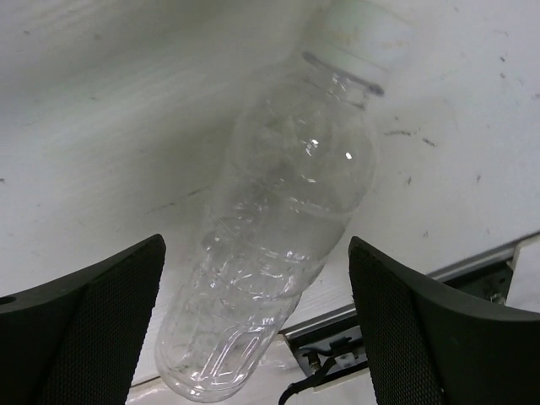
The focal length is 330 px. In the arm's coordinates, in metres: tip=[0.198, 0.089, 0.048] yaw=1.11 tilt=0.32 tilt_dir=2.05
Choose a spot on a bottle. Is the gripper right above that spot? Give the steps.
Bottle: at (293, 181)
Spot straight below the gripper: (246, 199)
Error right in the picture ≈ 0.025 m
Error up in the picture ≈ 0.010 m
Picture right, in the arm's axes = (cos(yaw), sin(yaw)) = (cos(1.11), sin(1.11)) = (0.445, 0.896)
Picture up, in the arm's axes = (-sin(yaw), cos(yaw)) = (-0.896, 0.445)
Move = error right × picture right + error up × picture up = 0.025 × (0.445, 0.896) + 0.010 × (-0.896, 0.445) = (0.002, 0.027) m
Target = tip + move = (0.198, 0.089) + (0.002, 0.027) = (0.200, 0.116) m
Distance to move = √(0.002² + 0.027²) = 0.027 m
Lined up (within 0.02 m)? 0.027 ≥ 0.02, so no
